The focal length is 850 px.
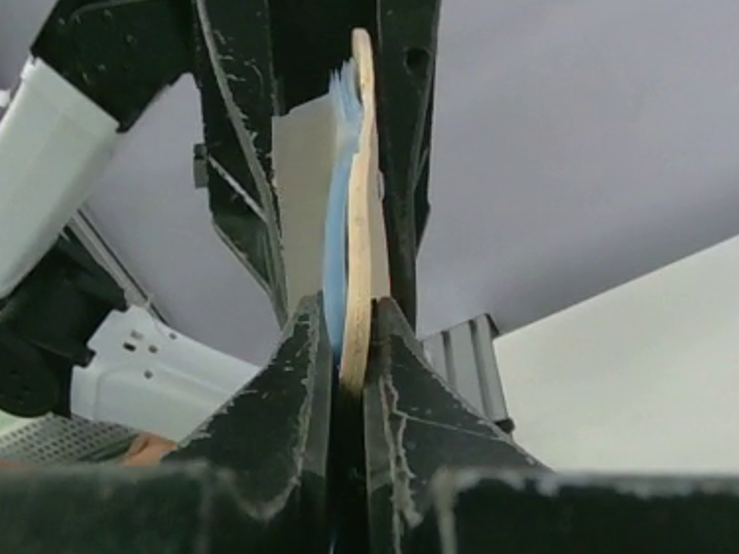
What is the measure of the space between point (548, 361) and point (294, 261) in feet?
1.836

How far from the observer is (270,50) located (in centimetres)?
24.5

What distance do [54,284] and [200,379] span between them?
10.5 centimetres

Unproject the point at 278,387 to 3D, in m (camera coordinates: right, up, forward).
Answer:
(-0.011, -0.013, 0.101)

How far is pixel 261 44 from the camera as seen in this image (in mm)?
241

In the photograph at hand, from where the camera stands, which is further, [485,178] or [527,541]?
[485,178]

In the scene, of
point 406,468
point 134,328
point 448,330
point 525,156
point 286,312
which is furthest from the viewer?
point 448,330

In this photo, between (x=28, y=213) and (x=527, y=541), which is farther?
(x=28, y=213)

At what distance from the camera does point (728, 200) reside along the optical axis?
0.788m

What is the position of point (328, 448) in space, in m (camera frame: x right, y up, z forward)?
(-0.004, -0.018, 0.089)

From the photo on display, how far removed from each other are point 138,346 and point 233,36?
0.320m

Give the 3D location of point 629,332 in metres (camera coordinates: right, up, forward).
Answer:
(0.222, -0.046, 0.734)

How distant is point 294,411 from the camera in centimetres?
9.4

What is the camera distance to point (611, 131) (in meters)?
0.755

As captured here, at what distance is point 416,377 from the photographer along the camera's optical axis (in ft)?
0.343

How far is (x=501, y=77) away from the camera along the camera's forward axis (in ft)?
2.401

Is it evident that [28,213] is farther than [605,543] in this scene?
Yes

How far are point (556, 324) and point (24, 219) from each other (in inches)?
19.77

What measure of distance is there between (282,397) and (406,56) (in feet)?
0.555

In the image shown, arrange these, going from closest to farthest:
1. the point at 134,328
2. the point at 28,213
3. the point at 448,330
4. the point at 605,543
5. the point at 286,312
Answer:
1. the point at 605,543
2. the point at 286,312
3. the point at 28,213
4. the point at 134,328
5. the point at 448,330

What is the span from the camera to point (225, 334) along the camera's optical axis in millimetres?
881

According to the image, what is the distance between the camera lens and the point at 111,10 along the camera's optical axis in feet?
1.103

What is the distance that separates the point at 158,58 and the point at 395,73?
142 millimetres
